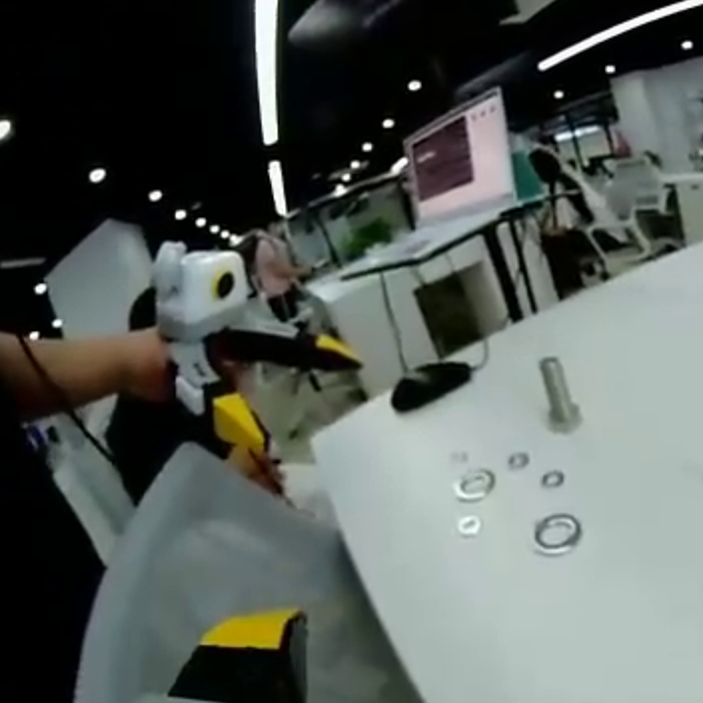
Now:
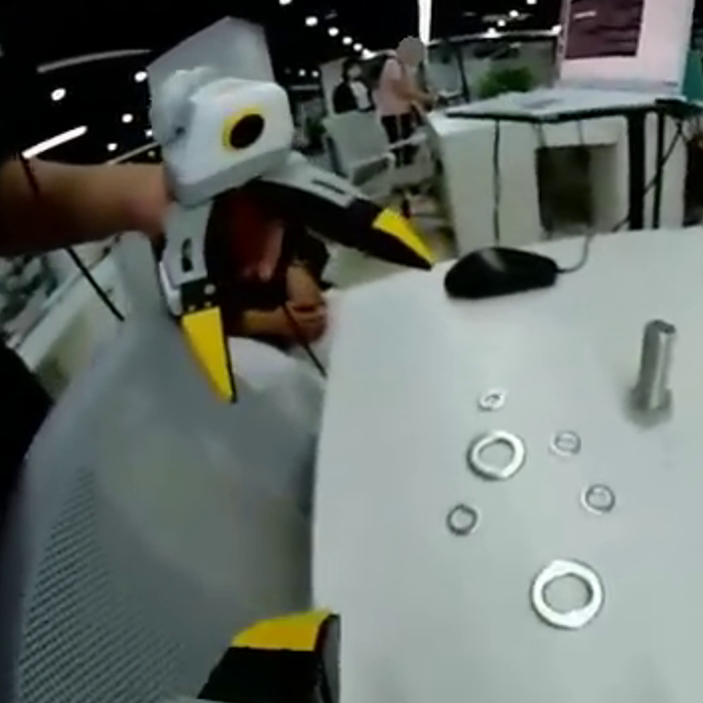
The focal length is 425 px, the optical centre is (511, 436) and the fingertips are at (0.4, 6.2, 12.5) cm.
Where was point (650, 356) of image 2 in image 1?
[551, 384]
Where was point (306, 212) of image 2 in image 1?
[266, 350]
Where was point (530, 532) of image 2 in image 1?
[513, 516]
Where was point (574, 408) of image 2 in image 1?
[515, 441]
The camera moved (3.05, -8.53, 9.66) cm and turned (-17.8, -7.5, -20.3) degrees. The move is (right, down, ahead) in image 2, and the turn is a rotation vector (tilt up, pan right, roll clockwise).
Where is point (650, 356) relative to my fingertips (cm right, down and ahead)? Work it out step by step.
Same point in image 1: (551, 384)
Lens distortion: small
Without the rotation = (551, 384) rotated by (17.8, 7.5, 20.3) degrees = (656, 270)
Disparity in y = 270 - 356 = -86 px
Pixels from centre = 270 - 436 = -166 px
Depth = (focal length * move down - pixels from centre * move ahead) / disparity = (425 * (-8.53) - (-166) * 9.66) / (-86) = (-3625.25 - (-1603.56)) / (-86) = -2021.69 / (-86) = 23.5 cm
Right of the camera: about 8.1 cm
Down from the camera: about -4.7 cm
From the fingertips = (right, down, depth) - fingertips = (8.1, -4.7, 23.5) - (0.4, 6.2, 12.5) = (7.7, -10.9, 11.0) cm
Would closing now pinch that exact spot? no
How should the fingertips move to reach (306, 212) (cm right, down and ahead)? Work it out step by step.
Same point in image 1: (266, 350)
Lens distortion: too large to triangulate
Depth by eye: about 22.0 cm
Right of the camera: about -13.0 cm
Down from the camera: about -14.2 cm
From the fingertips = (right, down, depth) - fingertips = (-13.0, -14.2, 22.0) - (0.4, 6.2, 12.5) = (-13.4, -20.4, 9.5) cm
Would closing now pinch that exact spot? no
